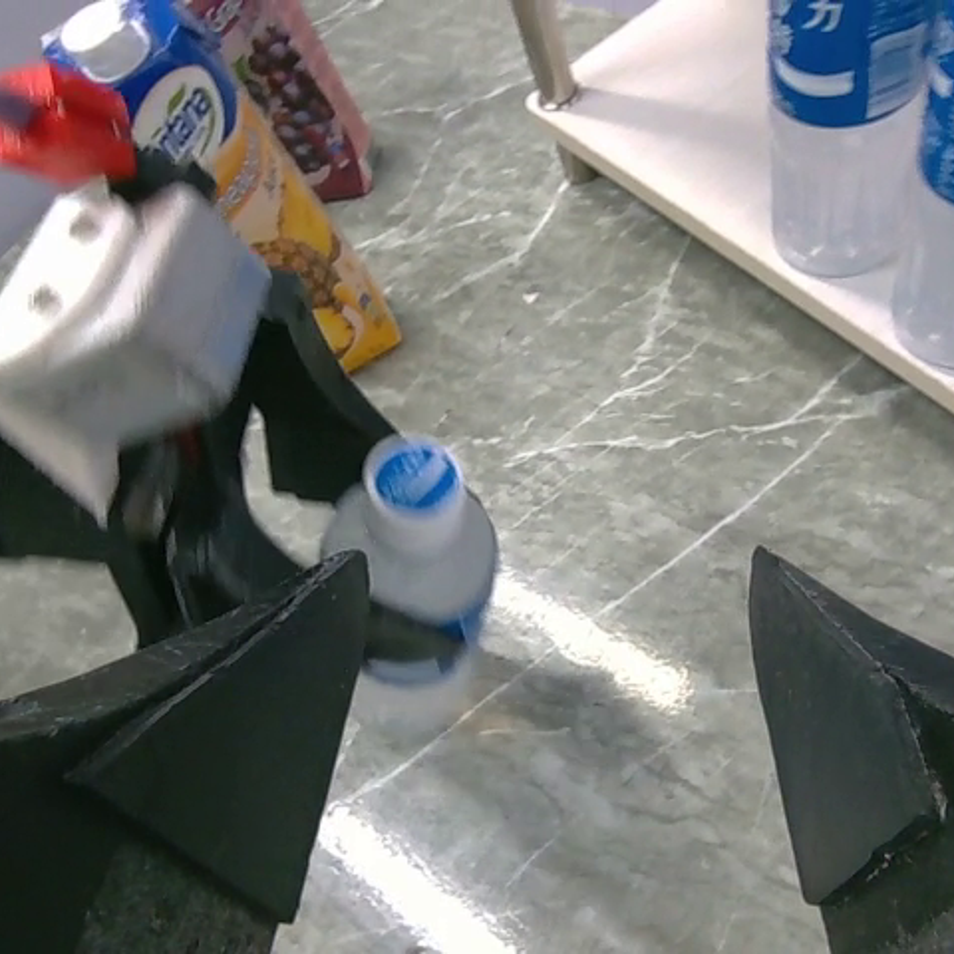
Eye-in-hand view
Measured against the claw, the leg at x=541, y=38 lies left.
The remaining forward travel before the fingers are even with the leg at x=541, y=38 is 42.3 cm.
